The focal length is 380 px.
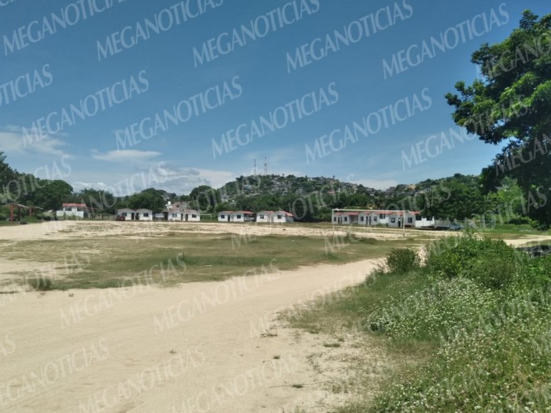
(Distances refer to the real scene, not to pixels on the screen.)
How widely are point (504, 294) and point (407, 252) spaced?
707cm

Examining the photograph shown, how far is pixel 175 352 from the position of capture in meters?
7.00

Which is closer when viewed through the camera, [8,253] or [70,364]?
[70,364]

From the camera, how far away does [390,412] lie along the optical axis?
4.60 metres

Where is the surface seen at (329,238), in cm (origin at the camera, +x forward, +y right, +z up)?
(3938, 561, -334)

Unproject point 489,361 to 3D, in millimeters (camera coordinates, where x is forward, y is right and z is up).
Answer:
(4961, 2813, -2048)

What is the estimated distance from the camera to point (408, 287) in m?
11.0

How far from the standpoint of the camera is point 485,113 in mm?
18526

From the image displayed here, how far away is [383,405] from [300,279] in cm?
1094

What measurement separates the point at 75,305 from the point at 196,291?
3.74 metres

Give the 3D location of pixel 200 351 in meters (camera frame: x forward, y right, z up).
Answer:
(7.13, -1.44, -2.79)

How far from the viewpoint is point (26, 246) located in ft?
84.5

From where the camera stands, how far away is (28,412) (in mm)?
4722

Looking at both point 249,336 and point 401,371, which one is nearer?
point 401,371

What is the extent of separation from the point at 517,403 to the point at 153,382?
4750mm

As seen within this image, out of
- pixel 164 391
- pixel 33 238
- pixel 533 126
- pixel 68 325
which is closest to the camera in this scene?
pixel 164 391

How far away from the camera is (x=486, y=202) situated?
207ft

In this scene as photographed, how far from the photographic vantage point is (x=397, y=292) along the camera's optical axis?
10.7 m

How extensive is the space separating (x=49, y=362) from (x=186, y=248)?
20433 mm

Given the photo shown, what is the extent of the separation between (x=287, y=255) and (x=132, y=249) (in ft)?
36.0

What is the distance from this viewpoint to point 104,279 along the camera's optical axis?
46.8ft

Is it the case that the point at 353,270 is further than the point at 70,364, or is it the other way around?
the point at 353,270

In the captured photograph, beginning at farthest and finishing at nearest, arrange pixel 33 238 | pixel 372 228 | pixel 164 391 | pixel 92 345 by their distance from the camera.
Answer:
pixel 372 228
pixel 33 238
pixel 92 345
pixel 164 391
